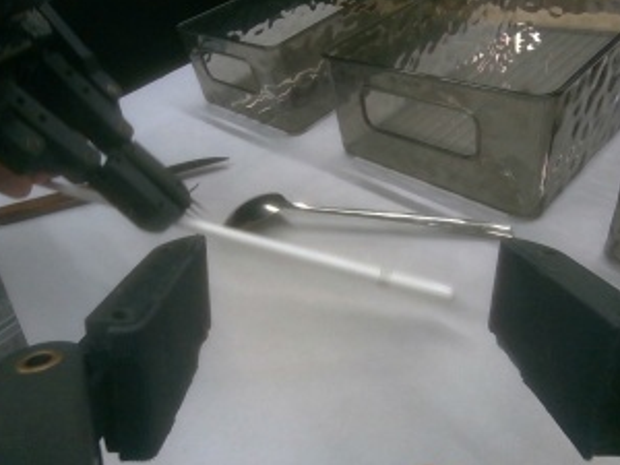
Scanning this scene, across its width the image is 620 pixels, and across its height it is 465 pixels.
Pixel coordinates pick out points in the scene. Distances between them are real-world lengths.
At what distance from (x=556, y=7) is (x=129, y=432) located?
48.6 centimetres

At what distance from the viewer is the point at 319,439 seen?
0.19 meters

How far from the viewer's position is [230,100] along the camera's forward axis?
42.3cm

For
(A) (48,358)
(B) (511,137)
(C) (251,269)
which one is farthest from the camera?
(C) (251,269)

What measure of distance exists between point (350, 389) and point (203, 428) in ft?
0.22

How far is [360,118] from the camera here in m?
0.30

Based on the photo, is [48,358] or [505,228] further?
[505,228]

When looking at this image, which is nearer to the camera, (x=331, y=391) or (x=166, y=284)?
(x=166, y=284)

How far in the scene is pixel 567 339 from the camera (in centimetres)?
7.6

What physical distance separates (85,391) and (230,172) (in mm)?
307

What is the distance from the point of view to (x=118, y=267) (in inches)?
11.84

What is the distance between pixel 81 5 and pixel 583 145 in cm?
113.1

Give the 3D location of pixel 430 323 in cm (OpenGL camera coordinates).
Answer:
(5.8, -4.4, -21.7)

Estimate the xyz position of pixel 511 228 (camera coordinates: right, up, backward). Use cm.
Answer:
(11.2, 0.2, -24.9)

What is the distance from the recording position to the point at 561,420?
0.08m

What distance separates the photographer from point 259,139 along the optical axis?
0.39 meters

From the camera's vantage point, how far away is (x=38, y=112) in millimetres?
189
